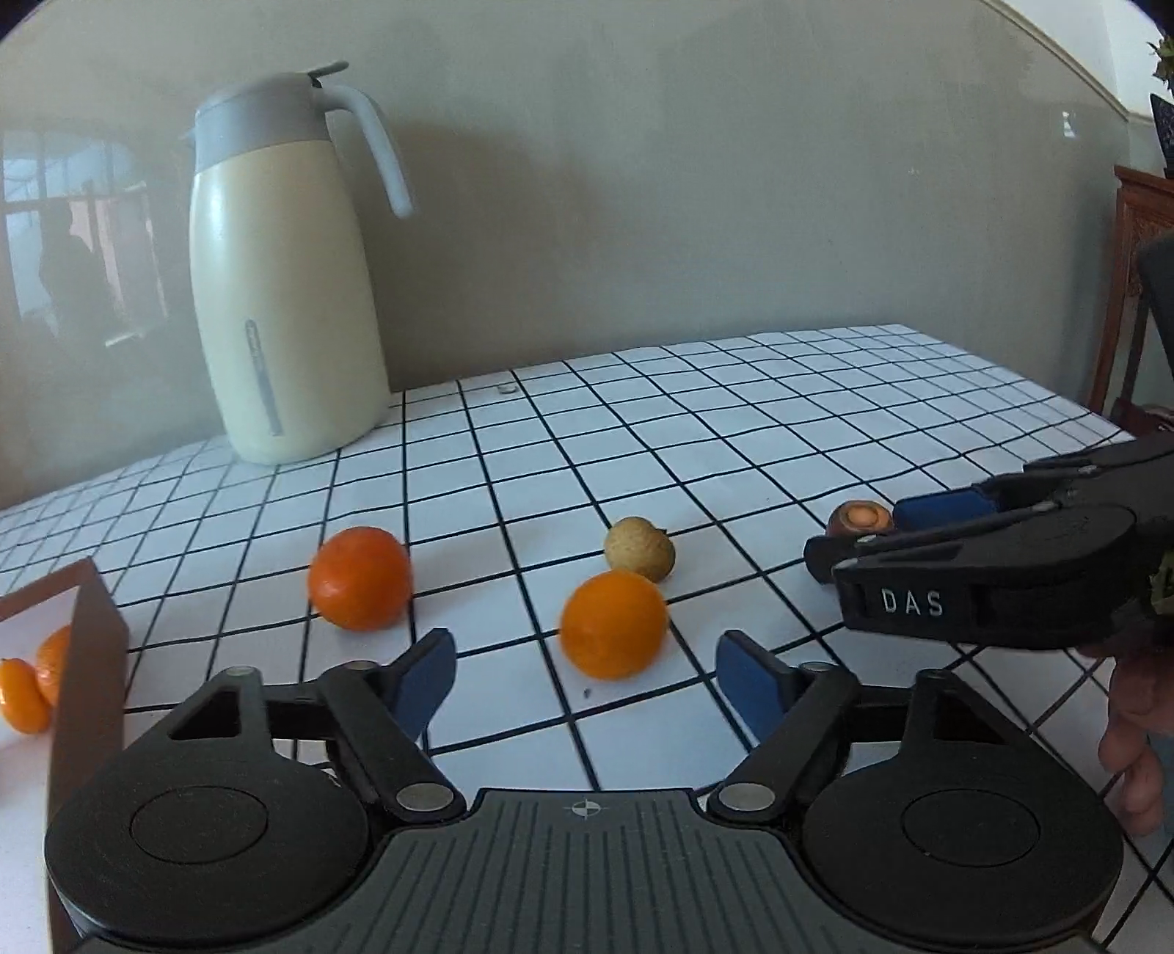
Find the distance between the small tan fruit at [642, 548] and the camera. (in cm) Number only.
21.1
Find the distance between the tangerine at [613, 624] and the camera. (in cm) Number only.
16.7
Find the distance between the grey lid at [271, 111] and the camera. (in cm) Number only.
23.8
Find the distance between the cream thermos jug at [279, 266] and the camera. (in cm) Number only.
28.3
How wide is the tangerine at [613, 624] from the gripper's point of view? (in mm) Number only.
34
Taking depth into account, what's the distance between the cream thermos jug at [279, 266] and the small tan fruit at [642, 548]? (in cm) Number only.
28.3
